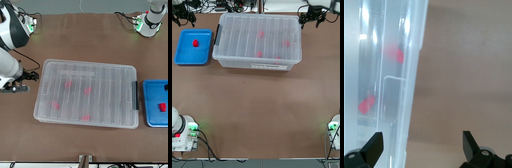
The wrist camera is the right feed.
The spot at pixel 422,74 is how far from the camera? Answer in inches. Estimated at 16.0 in.
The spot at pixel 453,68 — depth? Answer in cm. 39.8 cm, roughly.
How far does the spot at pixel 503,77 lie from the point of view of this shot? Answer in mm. The camera is 397 mm from the spot at pixel 503,77.
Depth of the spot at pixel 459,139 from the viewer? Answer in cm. I'd estimate 45.4 cm.
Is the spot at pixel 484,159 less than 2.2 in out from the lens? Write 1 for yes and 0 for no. 0
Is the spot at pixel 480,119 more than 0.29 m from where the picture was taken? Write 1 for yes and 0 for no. 1
